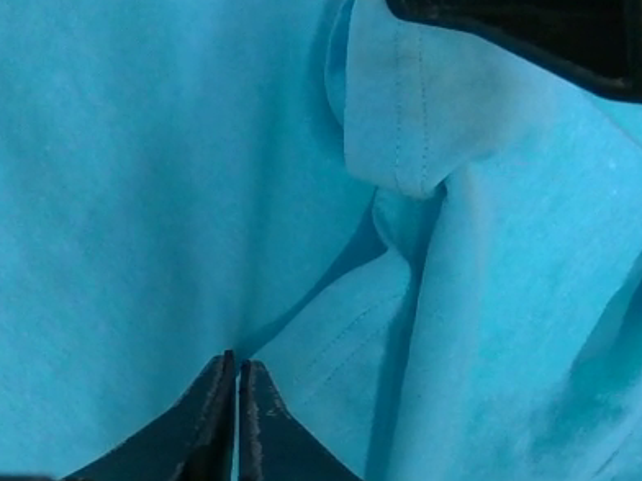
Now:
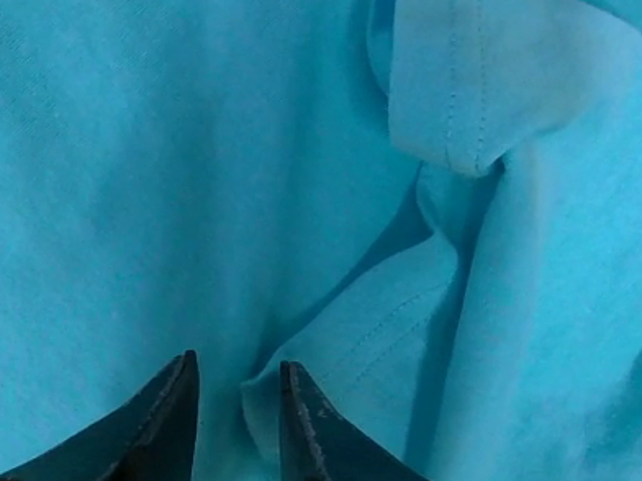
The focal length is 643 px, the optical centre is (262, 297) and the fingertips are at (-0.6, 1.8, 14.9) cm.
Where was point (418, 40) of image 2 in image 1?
[367, 81]
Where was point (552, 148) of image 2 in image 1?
[490, 172]
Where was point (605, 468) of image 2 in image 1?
[549, 459]
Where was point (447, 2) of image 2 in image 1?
[392, 49]
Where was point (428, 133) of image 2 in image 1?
[379, 161]
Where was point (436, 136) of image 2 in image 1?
[386, 164]
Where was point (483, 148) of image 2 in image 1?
[427, 173]
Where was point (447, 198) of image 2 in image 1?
[400, 218]
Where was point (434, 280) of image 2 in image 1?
[390, 291]
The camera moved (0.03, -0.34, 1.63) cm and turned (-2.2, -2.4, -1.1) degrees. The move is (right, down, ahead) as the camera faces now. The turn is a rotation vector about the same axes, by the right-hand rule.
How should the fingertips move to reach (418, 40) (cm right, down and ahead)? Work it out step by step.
In image 1: (367, 81)
Lens distortion: small
Without the rotation = (367, 81) rotated by (2.2, 2.4, 1.1) degrees = (401, 54)
Shift in x = 401 - 418 = -17 px
Pixels from centre = 401 - 262 = 139 px
Depth = (focal length * move right - pixels from centre * move ahead) / shift = (643 * 0.03 - 139 * 1.63) / (-17) = (19.29 - 226.57) / (-17) = -207.28 / (-17) = 12.2 cm
Right of the camera = (x - centre x) * depth / focal length = (418 - 262) * 12.2 / 643 = 3.0 cm
Down from the camera = (y - centre y) * depth / focal length = (40 - 297) * 12.2 / 643 = -4.9 cm
Offset = (right, down, depth) - fingertips = (3.0, -4.9, 12.2) - (-0.6, 1.8, 14.9) = (3.6, -6.7, -2.7) cm
Would the fingertips close on that exact spot? no
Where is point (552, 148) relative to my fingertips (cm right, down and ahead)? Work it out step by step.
In image 1: (490, 172)
Lens distortion: small
Without the rotation = (490, 172) rotated by (2.2, 2.4, 1.1) degrees = (525, 149)
Shift in x = 525 - 552 = -27 px
Pixels from centre = 525 - 262 = 263 px
Depth = (focal length * move right - pixels from centre * move ahead) / shift = (643 * 0.03 - 263 * 1.63) / (-27) = (19.29 - 428.69) / (-27) = -409.4 / (-27) = 15.2 cm
Right of the camera = (x - centre x) * depth / focal length = (552 - 262) * 15.2 / 643 = 6.9 cm
Down from the camera = (y - centre y) * depth / focal length = (148 - 297) * 15.2 / 643 = -3.5 cm
Offset = (right, down, depth) - fingertips = (6.9, -3.5, 15.2) - (-0.6, 1.8, 14.9) = (7.5, -5.3, 0.3) cm
Would the fingertips close on that exact spot? no
